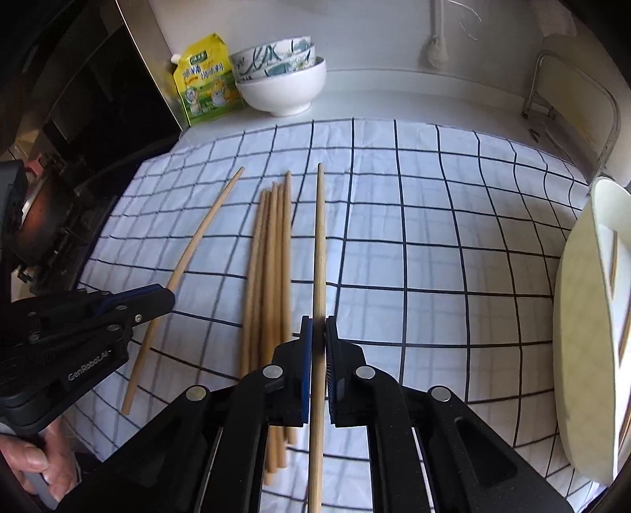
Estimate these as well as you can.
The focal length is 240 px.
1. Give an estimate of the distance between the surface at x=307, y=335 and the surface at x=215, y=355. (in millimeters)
100 millimeters
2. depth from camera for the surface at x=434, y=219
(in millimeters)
186 millimeters
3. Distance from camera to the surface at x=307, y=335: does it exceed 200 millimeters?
nope
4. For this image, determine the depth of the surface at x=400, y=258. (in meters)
0.176 meters
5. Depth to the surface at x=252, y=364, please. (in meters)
0.150 meters
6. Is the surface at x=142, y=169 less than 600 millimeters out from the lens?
yep
